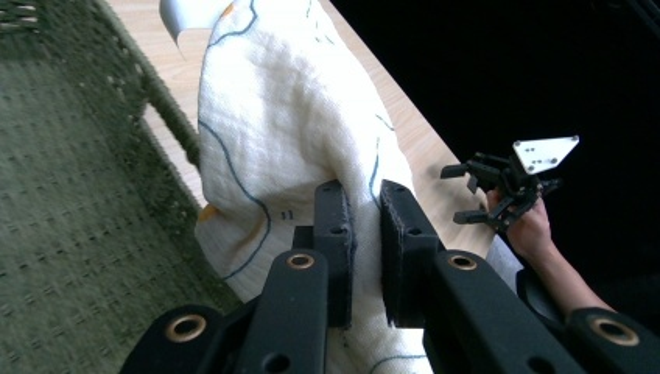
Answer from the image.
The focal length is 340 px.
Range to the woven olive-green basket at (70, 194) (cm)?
24.5 cm.
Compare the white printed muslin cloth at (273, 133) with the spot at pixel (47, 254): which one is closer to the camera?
The white printed muslin cloth at (273, 133).
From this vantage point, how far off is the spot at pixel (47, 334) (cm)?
20.4 cm.
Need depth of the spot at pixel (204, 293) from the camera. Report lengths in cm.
26.6 cm.
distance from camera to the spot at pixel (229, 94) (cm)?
11.6 cm.
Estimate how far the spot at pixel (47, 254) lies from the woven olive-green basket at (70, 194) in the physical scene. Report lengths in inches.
1.8 in.
